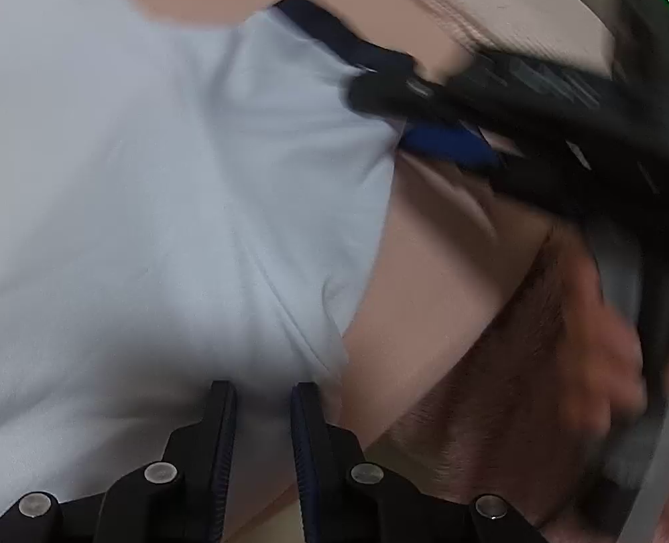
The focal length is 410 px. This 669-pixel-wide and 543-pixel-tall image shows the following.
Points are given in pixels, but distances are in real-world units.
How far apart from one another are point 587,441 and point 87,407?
15.7 cm

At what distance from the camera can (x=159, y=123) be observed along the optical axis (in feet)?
0.428

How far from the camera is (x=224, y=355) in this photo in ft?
0.375

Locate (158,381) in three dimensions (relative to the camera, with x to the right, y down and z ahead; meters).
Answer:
(-0.047, 0.030, 0.102)

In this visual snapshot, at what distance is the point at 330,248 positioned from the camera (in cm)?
14.7

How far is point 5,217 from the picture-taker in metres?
0.097

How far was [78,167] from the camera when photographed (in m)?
0.115

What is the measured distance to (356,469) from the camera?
7.8 centimetres

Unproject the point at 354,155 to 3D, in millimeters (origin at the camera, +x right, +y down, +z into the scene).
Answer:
(9, -48, 169)

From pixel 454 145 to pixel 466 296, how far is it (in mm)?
71

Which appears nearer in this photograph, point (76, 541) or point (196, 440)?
point (76, 541)

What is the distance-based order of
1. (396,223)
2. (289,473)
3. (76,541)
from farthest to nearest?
(396,223)
(289,473)
(76,541)

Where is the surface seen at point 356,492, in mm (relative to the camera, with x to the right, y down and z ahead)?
(6, 42, 72)

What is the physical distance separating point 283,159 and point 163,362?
3.35 inches

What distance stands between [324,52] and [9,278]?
158 millimetres

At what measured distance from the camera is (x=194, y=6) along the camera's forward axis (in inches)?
6.90

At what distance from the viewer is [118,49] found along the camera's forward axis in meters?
0.137

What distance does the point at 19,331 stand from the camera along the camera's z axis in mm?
87

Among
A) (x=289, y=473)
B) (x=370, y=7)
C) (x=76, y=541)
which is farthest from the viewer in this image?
(x=370, y=7)

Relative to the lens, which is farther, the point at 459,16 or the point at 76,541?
the point at 459,16

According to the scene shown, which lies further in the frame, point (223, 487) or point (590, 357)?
point (590, 357)

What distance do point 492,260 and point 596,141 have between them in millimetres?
109

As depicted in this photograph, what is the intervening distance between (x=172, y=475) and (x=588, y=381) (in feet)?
0.430
